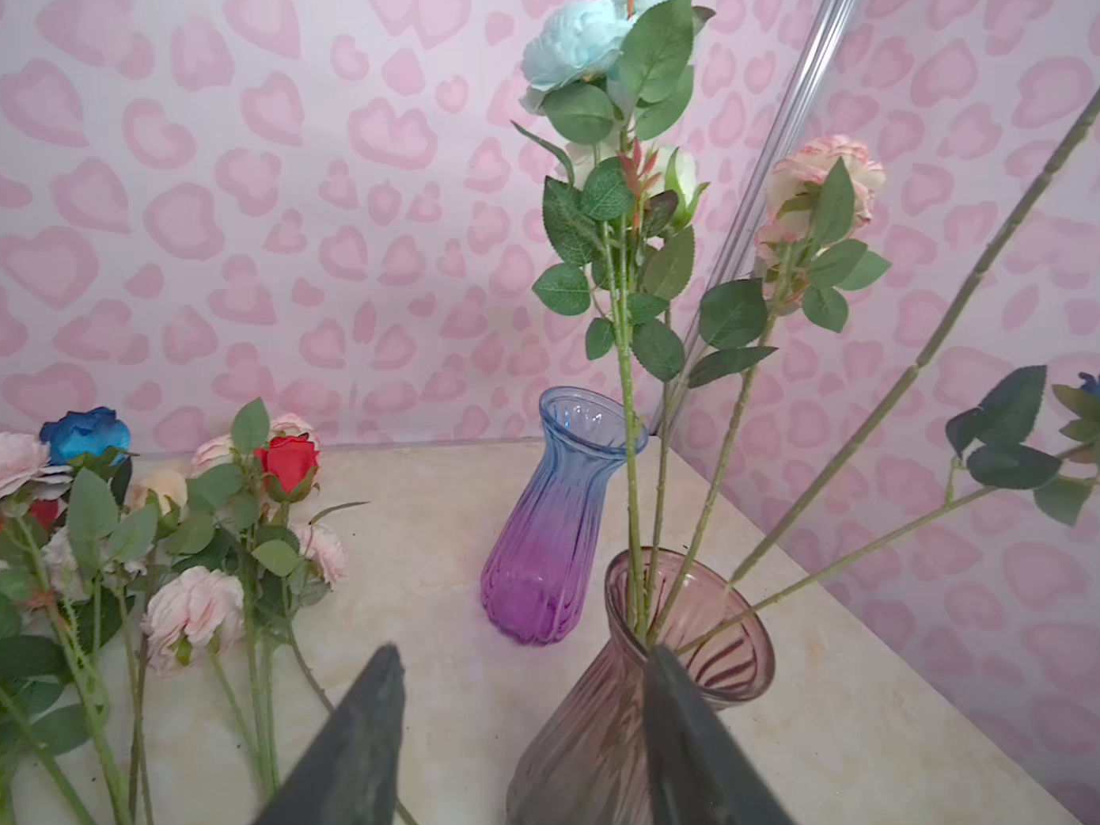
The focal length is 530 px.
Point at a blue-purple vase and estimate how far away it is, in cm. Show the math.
Position in the image: (548, 539)
Opposite edges: (515, 506), (599, 530)
Size in the image = sqrt((599 - 515)**2 + (530 - 506)**2) = 87 px
Actual size ~ 7.9 cm
Distance from the camera = focal length * actual size / size in the image = 530 * 7.9 / 87 = 48.1 cm
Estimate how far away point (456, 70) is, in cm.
60.2
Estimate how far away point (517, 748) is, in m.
0.428
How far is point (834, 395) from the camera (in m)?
0.796
